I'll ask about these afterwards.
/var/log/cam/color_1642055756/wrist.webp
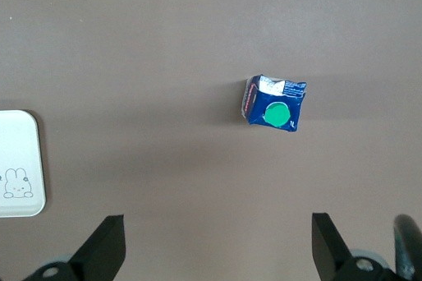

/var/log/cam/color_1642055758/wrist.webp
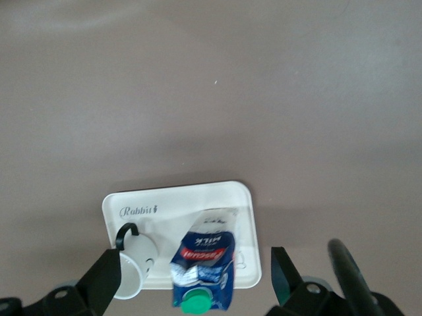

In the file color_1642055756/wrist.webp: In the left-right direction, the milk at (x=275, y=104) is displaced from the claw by 0.06 m to the right.
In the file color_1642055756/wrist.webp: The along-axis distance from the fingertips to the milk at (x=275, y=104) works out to 0.26 m.
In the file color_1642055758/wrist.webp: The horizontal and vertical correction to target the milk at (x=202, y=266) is 0.00 m to the right and 0.08 m down.
